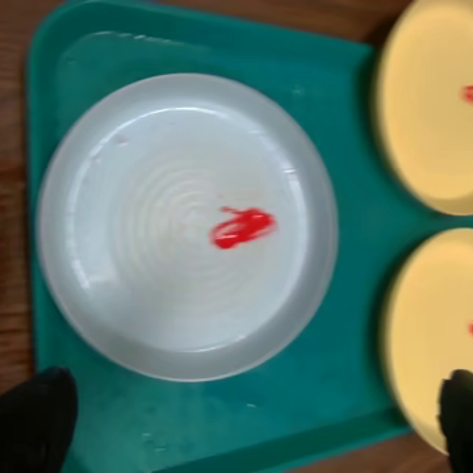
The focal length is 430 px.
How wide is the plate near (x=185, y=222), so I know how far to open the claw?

18.6 cm

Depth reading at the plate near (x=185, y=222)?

The camera is 27.1 cm from the plate near (x=185, y=222).

